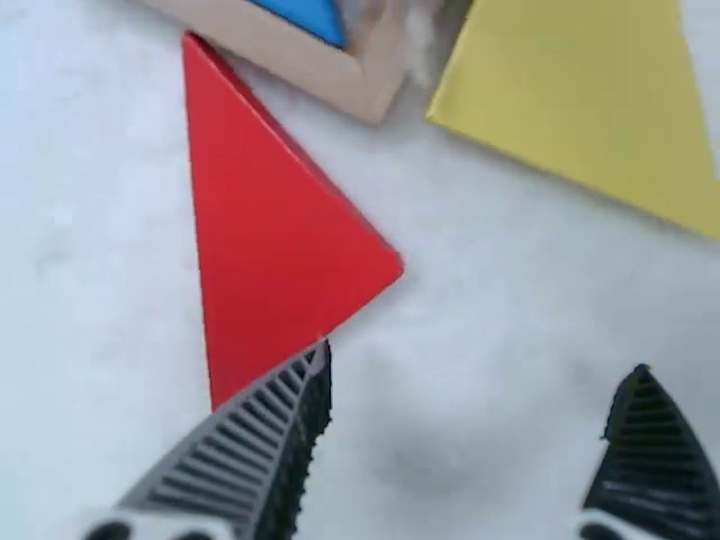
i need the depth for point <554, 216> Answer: It's 0.119 m away.
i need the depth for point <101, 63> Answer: It's 0.118 m away.
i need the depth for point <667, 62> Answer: It's 0.102 m away.
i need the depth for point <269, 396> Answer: It's 0.101 m away.
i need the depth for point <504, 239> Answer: It's 0.122 m away.
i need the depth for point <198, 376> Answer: It's 0.147 m away.
